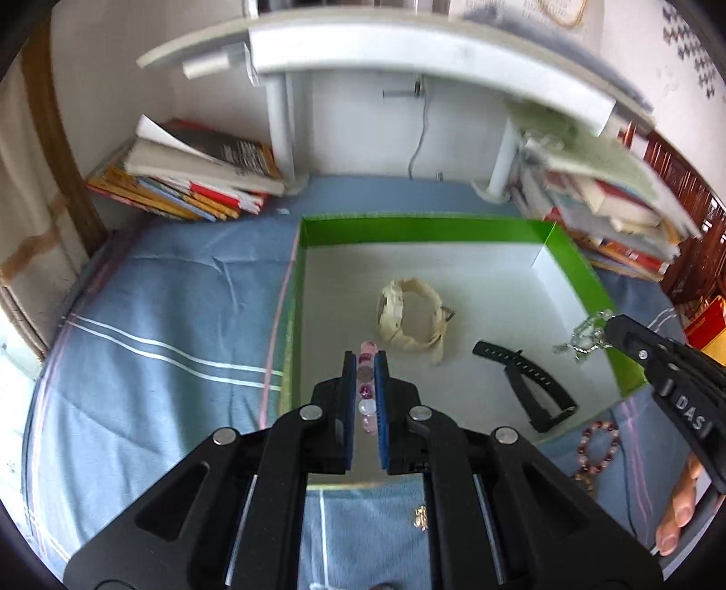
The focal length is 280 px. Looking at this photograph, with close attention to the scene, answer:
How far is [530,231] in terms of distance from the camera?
0.861ft

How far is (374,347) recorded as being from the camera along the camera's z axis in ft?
0.445

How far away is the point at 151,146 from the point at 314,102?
0.255m

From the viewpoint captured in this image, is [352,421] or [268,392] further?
[268,392]

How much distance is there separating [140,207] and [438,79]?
0.494m

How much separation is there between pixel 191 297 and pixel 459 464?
11.67 inches

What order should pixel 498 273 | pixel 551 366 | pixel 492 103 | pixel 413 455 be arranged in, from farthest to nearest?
pixel 492 103, pixel 498 273, pixel 551 366, pixel 413 455

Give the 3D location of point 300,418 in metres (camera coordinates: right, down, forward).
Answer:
(-0.018, 0.038, 0.074)

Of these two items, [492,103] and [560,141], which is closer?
[560,141]

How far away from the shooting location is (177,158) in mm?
250

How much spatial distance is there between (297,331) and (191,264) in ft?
0.690

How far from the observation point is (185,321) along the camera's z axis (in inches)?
9.55

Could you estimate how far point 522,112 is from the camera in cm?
24.7

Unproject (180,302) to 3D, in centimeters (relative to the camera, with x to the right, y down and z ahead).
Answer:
(-19.8, 1.5, 25.6)

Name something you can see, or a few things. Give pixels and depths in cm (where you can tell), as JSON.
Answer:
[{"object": "green box", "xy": [585, 276], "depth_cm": 21.6}, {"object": "pink bead bracelet", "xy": [367, 399]}, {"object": "curtain", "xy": [32, 236]}, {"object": "silver charm", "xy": [585, 334]}, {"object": "cream watch", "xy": [411, 313], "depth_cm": 25.5}, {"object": "blue cloth", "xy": [172, 318], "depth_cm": 24.2}]

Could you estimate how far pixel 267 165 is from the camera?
36.4 centimetres

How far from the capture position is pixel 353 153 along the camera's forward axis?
441mm

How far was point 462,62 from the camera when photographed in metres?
0.111
